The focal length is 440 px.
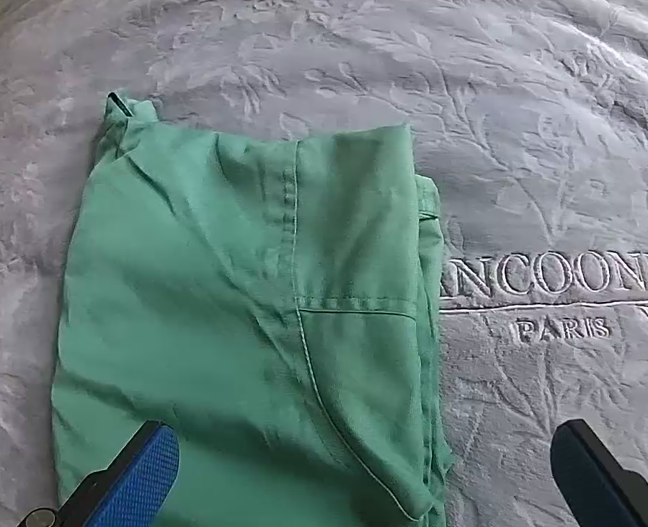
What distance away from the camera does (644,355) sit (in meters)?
0.211

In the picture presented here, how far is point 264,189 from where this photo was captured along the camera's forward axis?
273mm

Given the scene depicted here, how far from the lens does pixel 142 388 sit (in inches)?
9.19

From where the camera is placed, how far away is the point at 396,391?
0.666ft

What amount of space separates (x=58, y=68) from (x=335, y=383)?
0.499 metres

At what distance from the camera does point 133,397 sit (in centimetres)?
23.3

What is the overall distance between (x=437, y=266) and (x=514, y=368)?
0.248 ft

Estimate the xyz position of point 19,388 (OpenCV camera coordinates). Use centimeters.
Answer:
(-27.0, 10.1, 31.1)

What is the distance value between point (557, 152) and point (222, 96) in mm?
270

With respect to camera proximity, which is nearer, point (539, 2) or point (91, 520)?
point (91, 520)

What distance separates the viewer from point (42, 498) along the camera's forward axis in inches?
10.77

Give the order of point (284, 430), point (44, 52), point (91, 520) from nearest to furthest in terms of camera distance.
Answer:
1. point (91, 520)
2. point (284, 430)
3. point (44, 52)

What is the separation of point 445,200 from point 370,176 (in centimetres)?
6.5

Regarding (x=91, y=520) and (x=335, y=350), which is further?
(x=335, y=350)

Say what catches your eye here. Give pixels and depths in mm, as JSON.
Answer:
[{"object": "embroidered lettering", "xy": [587, 279], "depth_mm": 242}, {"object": "lavender bedspread", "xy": [591, 110], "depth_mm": 282}, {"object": "garment", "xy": [246, 354], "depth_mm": 230}]

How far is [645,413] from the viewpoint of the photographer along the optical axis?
197 mm

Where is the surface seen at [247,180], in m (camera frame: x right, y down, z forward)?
(-0.049, -0.053, 0.279)

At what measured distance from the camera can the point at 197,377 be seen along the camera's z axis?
0.230 metres
